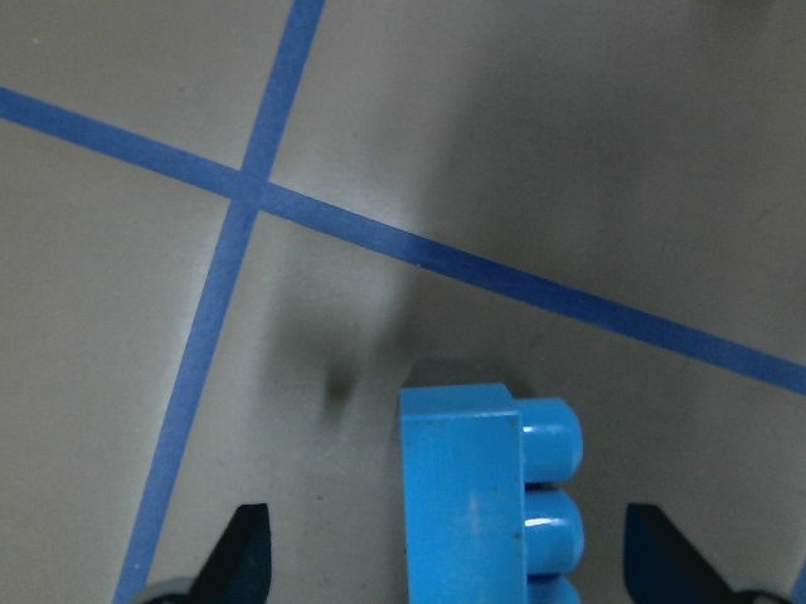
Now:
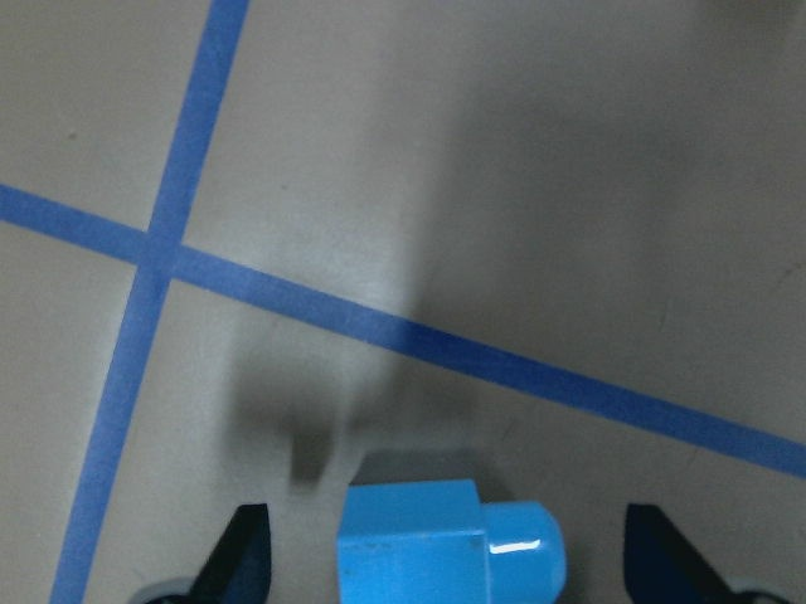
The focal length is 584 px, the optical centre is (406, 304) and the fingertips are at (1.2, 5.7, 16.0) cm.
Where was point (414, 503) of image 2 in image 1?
[459, 397]
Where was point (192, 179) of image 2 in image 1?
[278, 126]
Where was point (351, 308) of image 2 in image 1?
[408, 238]
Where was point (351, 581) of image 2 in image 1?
[413, 452]
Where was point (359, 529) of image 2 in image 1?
[418, 412]
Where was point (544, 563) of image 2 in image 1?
[565, 442]
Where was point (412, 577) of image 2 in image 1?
[461, 450]
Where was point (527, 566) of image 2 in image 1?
[551, 444]
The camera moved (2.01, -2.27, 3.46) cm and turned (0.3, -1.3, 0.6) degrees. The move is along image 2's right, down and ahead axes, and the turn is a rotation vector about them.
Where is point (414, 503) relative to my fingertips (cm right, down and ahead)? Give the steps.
In image 1: (459, 397)
Lens distortion: small
Corrected for the turn = (459, 397) rotated by (-0.3, 1.3, -0.6) degrees = (473, 400)
Parallax in y = 400 - 503 = -103 px
Pixels from centre = 400 - 304 = 96 px
Depth = (focal length * move down - pixels from centre * move ahead) / parallax = (584 * (-2.27) - 96 * 3.46) / (-103) = (-1325.68 - 332.16) / (-103) = -1657.84 / (-103) = 16.1 cm
Right of the camera = (x - centre x) * depth / focal length = (414 - 406) * 16.1 / 584 = 0.2 cm
Down from the camera = (y - centre y) * depth / focal length = (503 - 304) * 16.1 / 584 = 5.5 cm
Offset = (right, down, depth) - fingertips = (0.2, 5.5, 16.1) - (1.2, 5.7, 16.0) = (-1.0, -0.2, 0.1) cm
Would the fingertips close on that exact spot? yes
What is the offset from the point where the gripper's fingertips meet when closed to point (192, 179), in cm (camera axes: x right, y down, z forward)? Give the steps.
In image 1: (278, 126)
Lens distortion: small
Corrected for the turn = (278, 126) rotated by (-0.3, 1.3, -0.6) degrees = (290, 131)
Parallax in x = 290 - 192 = 98 px
Pixels from centre = 290 - 406 = -116 px
Depth = (focal length * move right - pixels from centre * move ahead) / parallax = (584 * 2.01 - (-116) * 3.46) / 98 = (1173.84 - (-401.36)) / 98 = 1575.2 / 98 = 16.1 cm
Right of the camera = (x - centre x) * depth / focal length = (192 - 406) * 16.1 / 584 = -5.9 cm
Down from the camera = (y - centre y) * depth / focal length = (179 - 304) * 16.1 / 584 = -3.4 cm
Offset = (right, down, depth) - fingertips = (-5.9, -3.4, 16.1) - (1.2, 5.7, 16.0) = (-7.1, -9.1, 0.1) cm
Would the fingertips close on that exact spot? no
